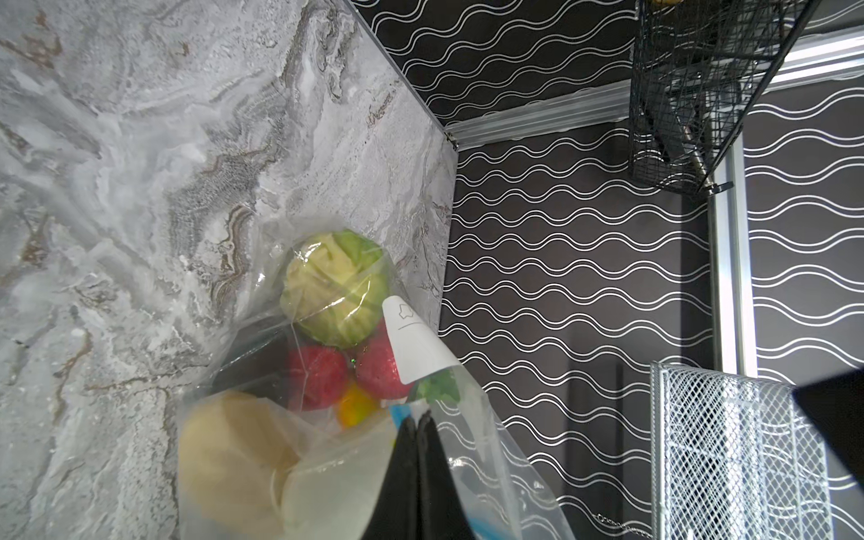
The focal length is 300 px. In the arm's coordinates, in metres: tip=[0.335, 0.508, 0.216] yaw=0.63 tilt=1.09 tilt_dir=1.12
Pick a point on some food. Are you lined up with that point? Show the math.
Food: pixel (334, 293)
Where the gripper would land if lowered straight down: (143, 339)
Error right in the picture ≈ 0.094 m
Error up in the picture ≈ 0.022 m
Picture right, in the arm's axes = (cos(yaw), sin(yaw)) = (cos(0.63), sin(0.63)) = (0.808, 0.589)
Picture up, in the arm's axes = (-sin(yaw), cos(yaw)) = (-0.589, 0.808)
Move = error right × picture right + error up × picture up = 0.094 × (0.808, 0.589) + 0.022 × (-0.589, 0.808) = (0.063, 0.073) m
Goal = tip + move = (0.335, 0.508) + (0.063, 0.073) = (0.398, 0.581) m
Length of the move = √(0.063² + 0.073²) = 0.096 m
Lined up (within 0.02 m)? 0.096 ≥ 0.02, so no
